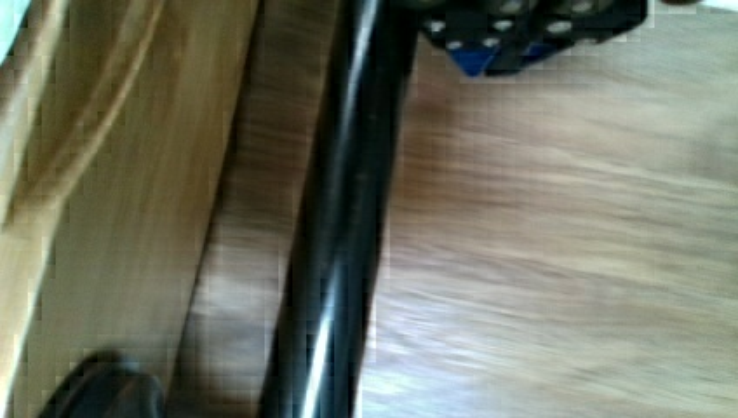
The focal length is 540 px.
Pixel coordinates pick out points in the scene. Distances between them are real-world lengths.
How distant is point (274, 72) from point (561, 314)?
14.1cm

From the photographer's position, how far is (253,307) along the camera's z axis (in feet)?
0.623

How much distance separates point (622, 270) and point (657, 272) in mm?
13

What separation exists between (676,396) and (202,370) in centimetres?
16.7

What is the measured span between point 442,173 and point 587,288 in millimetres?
68

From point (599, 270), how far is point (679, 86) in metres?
0.083

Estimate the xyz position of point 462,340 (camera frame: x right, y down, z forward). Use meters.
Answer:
(0.030, 0.049, 0.191)

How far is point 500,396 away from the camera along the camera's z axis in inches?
7.42

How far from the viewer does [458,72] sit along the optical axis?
8.33 inches

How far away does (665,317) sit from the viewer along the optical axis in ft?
0.648

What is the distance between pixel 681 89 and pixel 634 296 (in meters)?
0.086

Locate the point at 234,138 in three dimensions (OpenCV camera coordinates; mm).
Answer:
(-54, -24, 202)

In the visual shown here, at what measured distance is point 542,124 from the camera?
20.9cm

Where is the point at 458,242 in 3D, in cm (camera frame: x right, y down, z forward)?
(3.0, 1.5, 19.8)

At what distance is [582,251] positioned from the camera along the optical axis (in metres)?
0.200

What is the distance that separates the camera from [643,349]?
19.5 cm

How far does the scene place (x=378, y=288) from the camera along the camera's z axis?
192 mm

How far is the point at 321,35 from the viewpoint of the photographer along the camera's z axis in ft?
0.693
